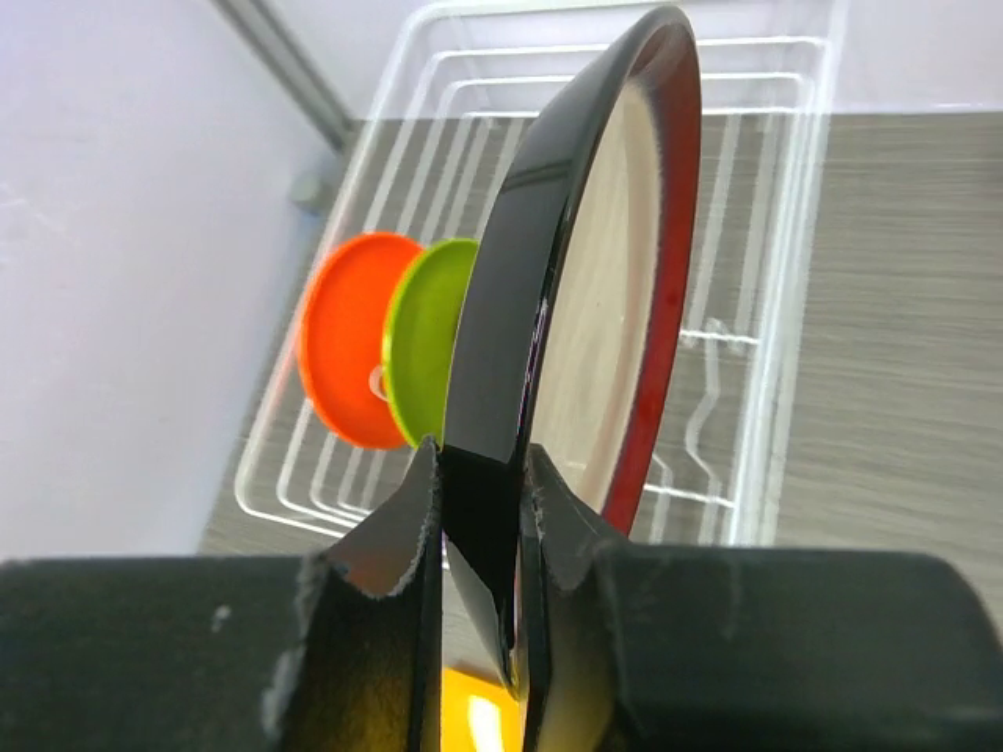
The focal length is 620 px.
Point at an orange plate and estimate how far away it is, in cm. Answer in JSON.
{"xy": [353, 285], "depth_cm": 40.4}
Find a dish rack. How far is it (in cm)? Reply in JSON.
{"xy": [475, 69], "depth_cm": 51.7}
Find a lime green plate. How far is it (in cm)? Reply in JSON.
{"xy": [423, 314], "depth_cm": 37.3}
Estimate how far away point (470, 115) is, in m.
0.56
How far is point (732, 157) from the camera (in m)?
0.48
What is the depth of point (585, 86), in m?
0.12
